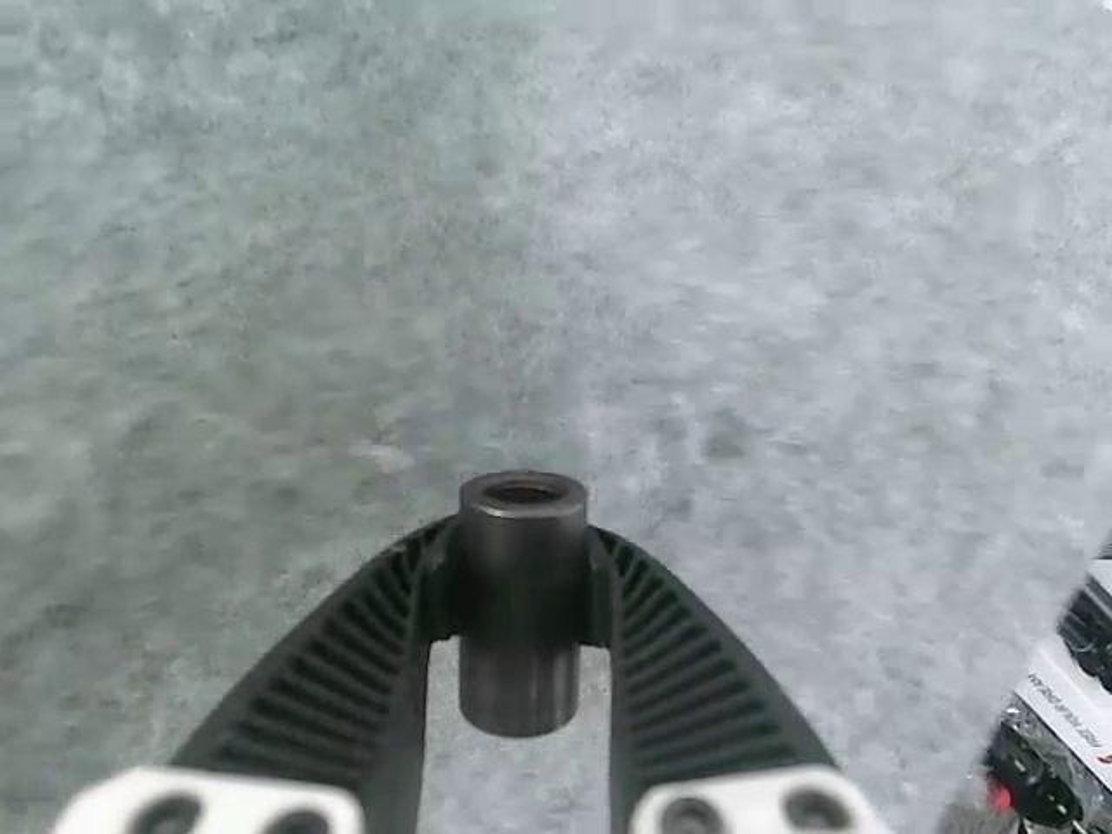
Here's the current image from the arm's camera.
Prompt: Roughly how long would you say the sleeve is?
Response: About 0.041 m.

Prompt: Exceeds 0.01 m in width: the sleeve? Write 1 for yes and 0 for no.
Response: 1

